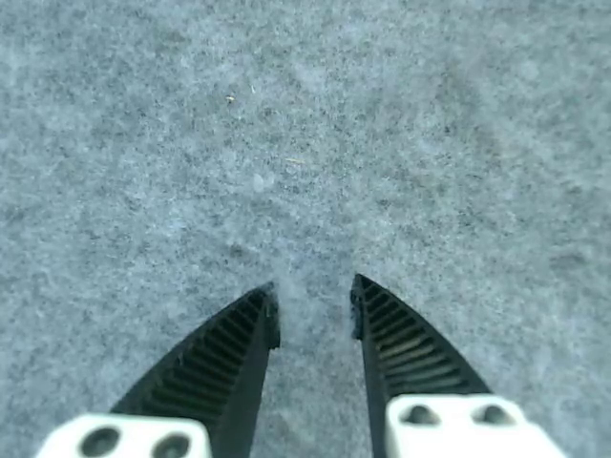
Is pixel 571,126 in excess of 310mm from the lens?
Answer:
nope
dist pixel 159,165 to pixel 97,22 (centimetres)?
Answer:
5.1cm or so.
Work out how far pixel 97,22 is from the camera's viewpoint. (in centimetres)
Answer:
Maybe 13.8cm.
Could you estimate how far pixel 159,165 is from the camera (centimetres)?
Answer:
That's 13.4cm.
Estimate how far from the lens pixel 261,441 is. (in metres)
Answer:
About 0.129m.
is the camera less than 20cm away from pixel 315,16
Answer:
yep
